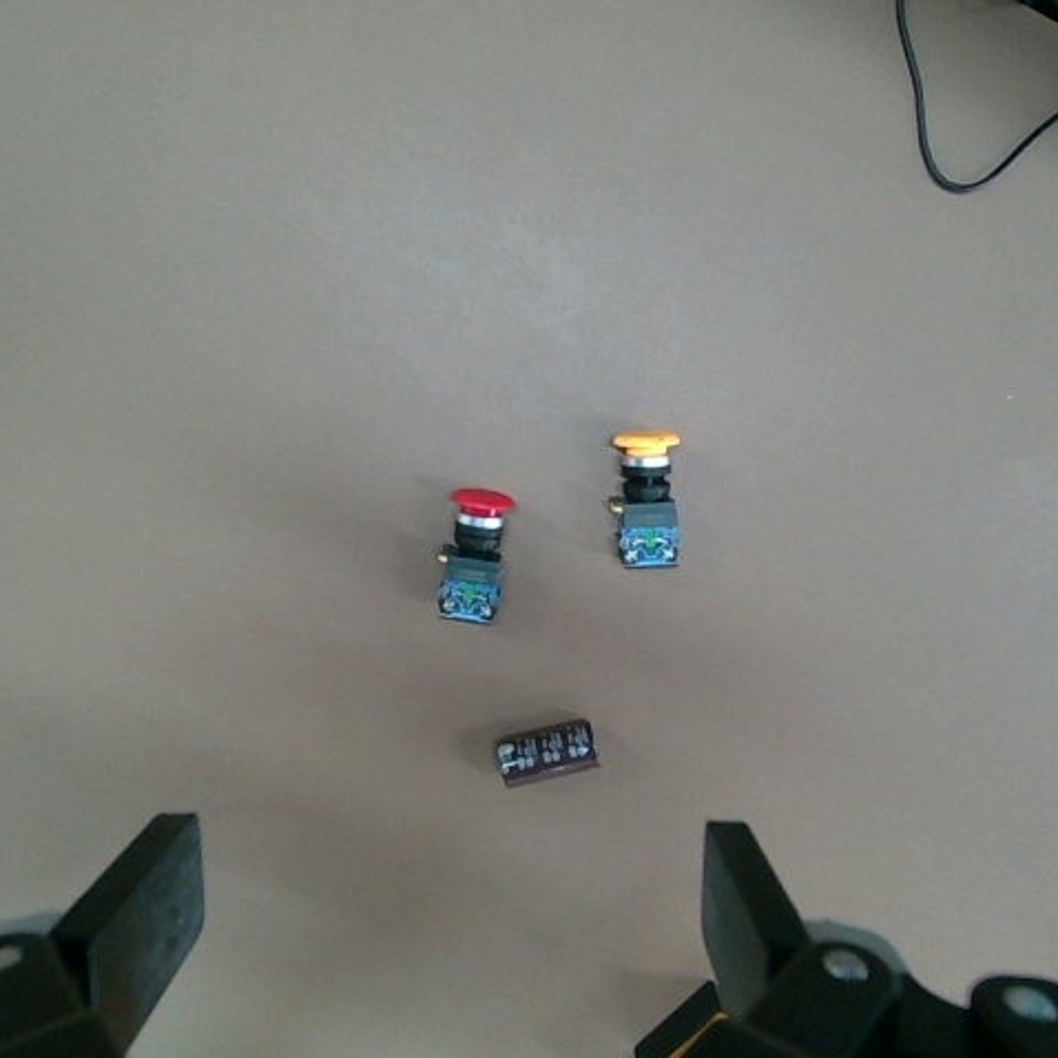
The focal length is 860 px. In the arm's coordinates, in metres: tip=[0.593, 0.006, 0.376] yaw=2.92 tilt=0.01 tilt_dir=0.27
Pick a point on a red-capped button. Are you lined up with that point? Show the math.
Red-capped button: pixel (474, 503)
Going straight down, the gripper lands at: (499, 556)
Offset right in the picture ~ -0.014 m
Offset up in the picture ~ 0.033 m
Picture right, in the arm's axes = (cos(yaw), sin(yaw)) = (cos(2.92), sin(2.92)) = (-0.976, 0.220)
Picture up, in the arm's axes = (-sin(yaw), cos(yaw)) = (-0.220, -0.976)
Move = offset right * picture right + offset up * picture up = -0.014 * (-0.976, 0.220) + 0.033 * (-0.220, -0.976) = (0.006, -0.035) m
New position = tip + move = (0.593, 0.006) + (0.006, -0.035) = (0.599, -0.029) m
Distance to move = sqrt(0.006**2 + (-0.035)**2) = 0.036 m
Lined up (within 0.02 m)? 0.036 >= 0.02, so no
